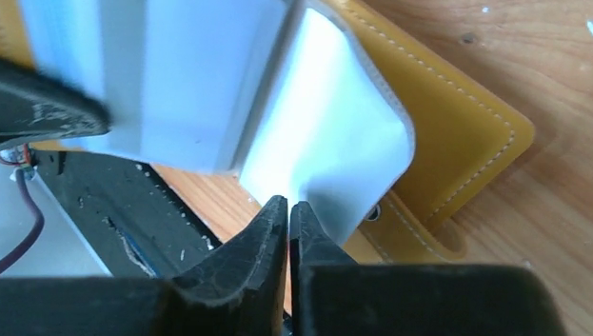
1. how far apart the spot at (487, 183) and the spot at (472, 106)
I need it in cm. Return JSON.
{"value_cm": 2.1}
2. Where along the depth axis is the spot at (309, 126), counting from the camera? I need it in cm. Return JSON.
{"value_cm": 12.6}
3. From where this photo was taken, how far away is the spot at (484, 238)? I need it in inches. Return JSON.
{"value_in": 4.8}
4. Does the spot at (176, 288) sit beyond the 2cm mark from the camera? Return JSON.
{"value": true}
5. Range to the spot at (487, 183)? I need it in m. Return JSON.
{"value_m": 0.108}
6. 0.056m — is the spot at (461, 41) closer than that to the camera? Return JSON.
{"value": false}
